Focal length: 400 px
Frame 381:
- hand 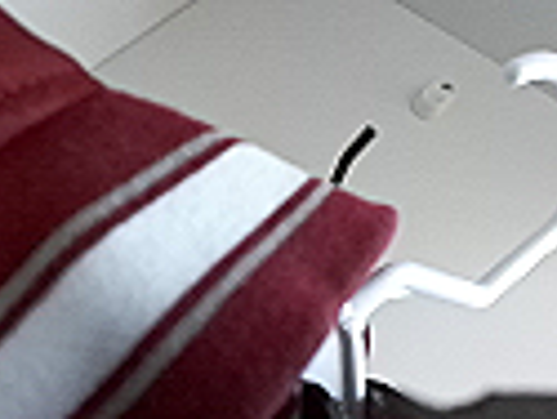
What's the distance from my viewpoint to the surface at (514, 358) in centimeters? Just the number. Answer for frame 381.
29.3
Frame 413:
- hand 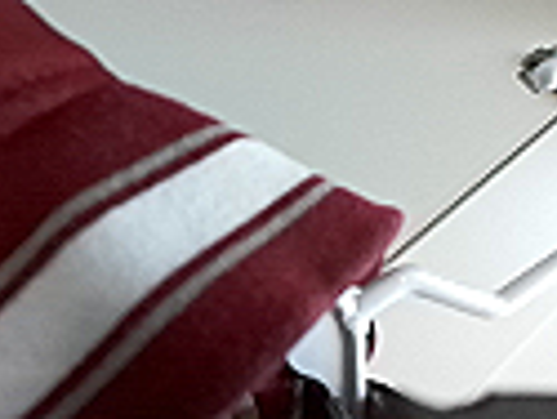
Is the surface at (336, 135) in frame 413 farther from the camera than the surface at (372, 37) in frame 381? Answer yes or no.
No
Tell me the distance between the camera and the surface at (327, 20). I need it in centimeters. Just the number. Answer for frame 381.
41.6
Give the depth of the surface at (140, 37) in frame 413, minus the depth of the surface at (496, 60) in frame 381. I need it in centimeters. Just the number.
-7.6
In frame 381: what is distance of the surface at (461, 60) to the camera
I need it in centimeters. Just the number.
40.3
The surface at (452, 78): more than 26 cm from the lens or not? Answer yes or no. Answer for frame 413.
Yes
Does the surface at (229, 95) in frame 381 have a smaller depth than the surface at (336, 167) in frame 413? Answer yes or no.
No
